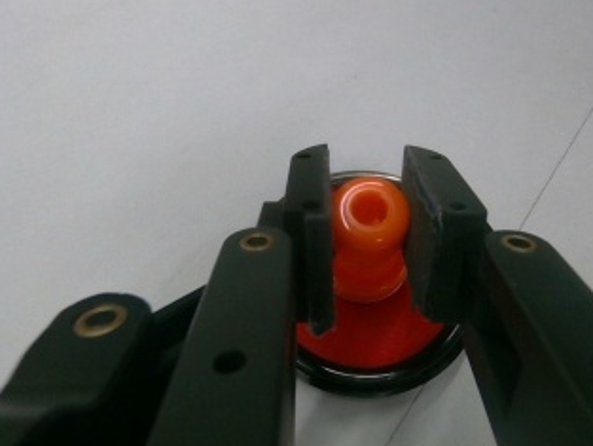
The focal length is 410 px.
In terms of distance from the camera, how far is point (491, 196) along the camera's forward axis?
13.8 cm

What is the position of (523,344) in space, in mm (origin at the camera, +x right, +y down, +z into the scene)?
(31, 17, 54)

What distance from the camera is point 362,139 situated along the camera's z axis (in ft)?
0.51

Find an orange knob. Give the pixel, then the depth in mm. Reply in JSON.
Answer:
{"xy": [370, 213], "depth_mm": 97}

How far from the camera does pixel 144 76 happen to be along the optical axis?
181mm

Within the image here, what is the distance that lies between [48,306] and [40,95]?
0.313 feet

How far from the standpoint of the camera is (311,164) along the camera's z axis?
0.09 metres

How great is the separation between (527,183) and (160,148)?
136 millimetres

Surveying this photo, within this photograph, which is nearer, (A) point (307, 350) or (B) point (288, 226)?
(B) point (288, 226)

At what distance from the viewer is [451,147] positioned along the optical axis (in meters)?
0.15

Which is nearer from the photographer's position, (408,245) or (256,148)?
(408,245)

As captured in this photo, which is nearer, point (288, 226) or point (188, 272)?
point (288, 226)

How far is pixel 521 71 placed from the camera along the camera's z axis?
165 millimetres

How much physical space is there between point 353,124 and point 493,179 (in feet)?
0.18

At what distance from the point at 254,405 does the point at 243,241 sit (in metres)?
0.03

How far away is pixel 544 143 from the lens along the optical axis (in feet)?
0.48

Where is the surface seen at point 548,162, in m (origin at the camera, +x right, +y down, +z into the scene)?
(0.092, -0.022, 0.142)

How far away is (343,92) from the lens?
16.7 centimetres
